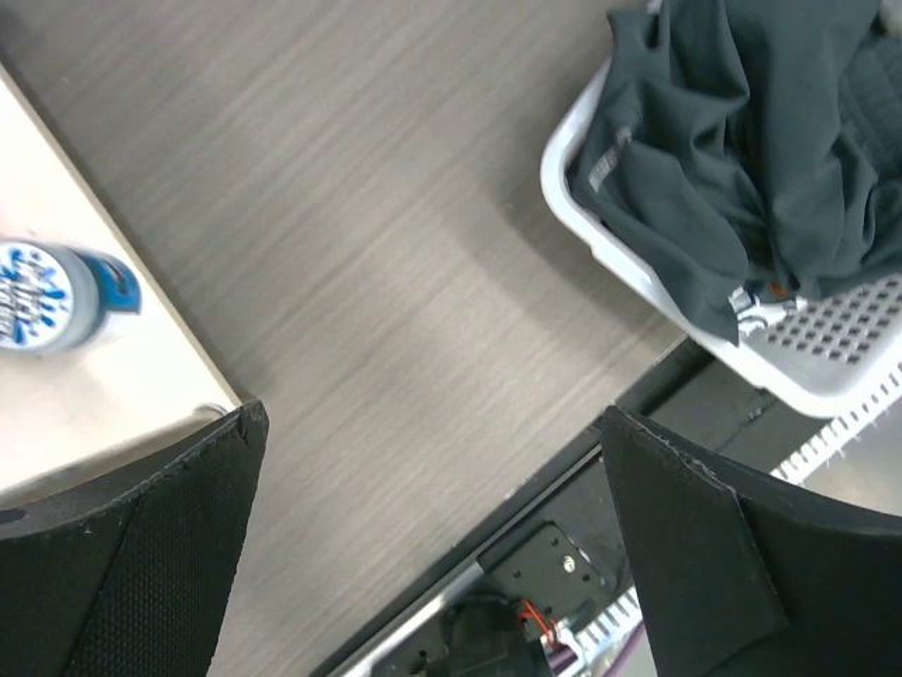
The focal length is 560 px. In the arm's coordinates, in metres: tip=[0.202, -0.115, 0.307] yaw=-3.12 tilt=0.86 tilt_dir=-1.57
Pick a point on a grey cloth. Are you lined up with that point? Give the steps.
Grey cloth: at (725, 161)
Going straight down, the gripper lands at: (437, 358)
Error right in the image: about 0.166 m
Error up in the image: about 0.118 m
Image right, in the arm's axes = (cos(yaw), sin(yaw)) = (cos(-3.12), sin(-3.12)) = (-1.000, -0.022)
Image up, in the arm's axes = (-sin(yaw), cos(yaw)) = (0.022, -1.000)
Move = error right * image right + error up * image up = 0.166 * (-1.000, -0.022) + 0.118 * (0.022, -1.000) = (-0.163, -0.122) m
Target = tip + move = (0.202, -0.115) + (-0.163, -0.122) = (0.039, -0.237) m
Distance to move = sqrt((-0.163)^2 + (-0.122)^2) = 0.204 m
Lined up (within 0.02 m)? 0.204 >= 0.02, so no
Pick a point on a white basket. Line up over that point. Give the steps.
White basket: at (822, 360)
Going straight down, the gripper lands at: (437, 358)
Error right in the image: about 0.268 m
Error up in the image: about 0.000 m
Image right, in the arm's axes = (cos(yaw), sin(yaw)) = (cos(-3.12), sin(-3.12)) = (-1.000, -0.022)
Image up, in the arm's axes = (-sin(yaw), cos(yaw)) = (0.022, -1.000)
Move = error right * image right + error up * image up = 0.268 * (-1.000, -0.022) + 0.000 * (0.022, -1.000) = (-0.268, -0.006) m
Target = tip + move = (0.202, -0.115) + (-0.268, -0.006) = (-0.066, -0.121) m
Distance to move = sqrt((-0.268)^2 + (-0.006)^2) = 0.268 m
Already lined up (within 0.02 m)? 0.268 >= 0.02, so no
